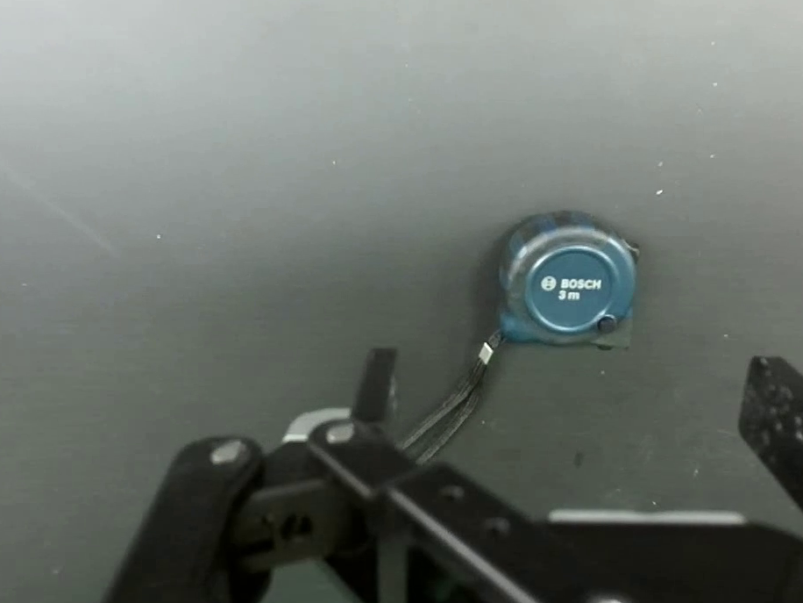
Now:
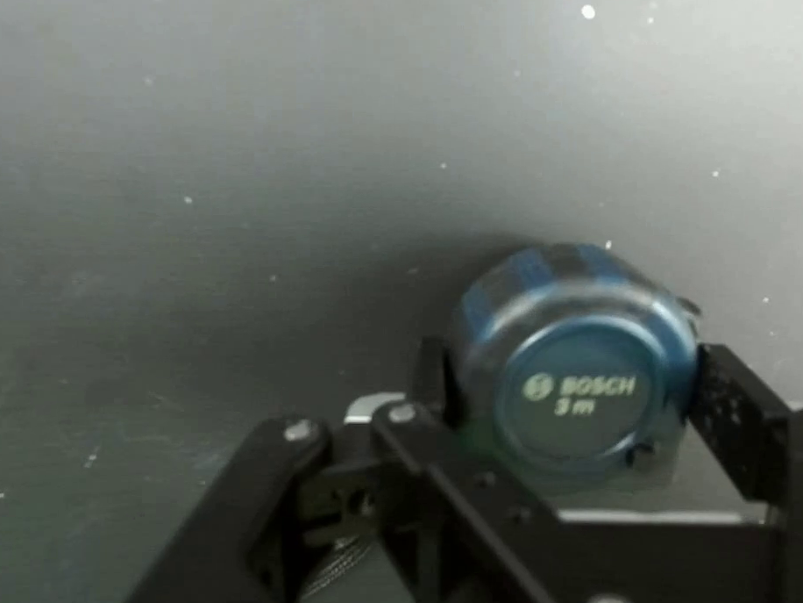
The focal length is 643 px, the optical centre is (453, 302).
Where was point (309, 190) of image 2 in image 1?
[782, 305]
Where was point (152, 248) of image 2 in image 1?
[710, 357]
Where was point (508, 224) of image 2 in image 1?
out of view
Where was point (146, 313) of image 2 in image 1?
[712, 388]
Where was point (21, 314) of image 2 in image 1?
[653, 407]
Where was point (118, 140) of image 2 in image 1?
[689, 315]
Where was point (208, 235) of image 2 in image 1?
[736, 342]
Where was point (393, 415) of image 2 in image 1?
on the gripper
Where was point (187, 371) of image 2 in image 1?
[735, 409]
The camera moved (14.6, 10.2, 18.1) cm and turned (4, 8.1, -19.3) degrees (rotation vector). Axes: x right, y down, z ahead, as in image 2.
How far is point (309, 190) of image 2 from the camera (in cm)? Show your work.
Same point in image 1: (782, 305)
Lens distortion: small
Corrected for the turn = (782, 305) rotated by (-4, -8.1, 19.3) degrees = (653, 436)
Parallax in x = 653 - 309 = 344 px
Pixels from centre = 653 - 453 = 200 px
Depth = (focal length × move right - pixels from centre × move ahead) / parallax = (643 × 14.6 - 200 × 18.1) / 344 = (9387.8 - 3620) / 344 = 5767.8 / 344 = 16.8 cm
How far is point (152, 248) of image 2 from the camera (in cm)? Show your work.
Same point in image 1: (710, 357)
Lens distortion: small
Corrected for the turn = (710, 357) rotated by (-4, -8.1, 19.3) degrees = (575, 463)
Parallax in x = 575 - 152 = 423 px
Pixels from centre = 575 - 453 = 122 px
Depth = (focal length × move right - pixels from centre × move ahead) / parallax = (643 × 14.6 - 122 × 18.1) / 423 = (9387.8 - 2208.2) / 423 = 7179.6 / 423 = 17.0 cm
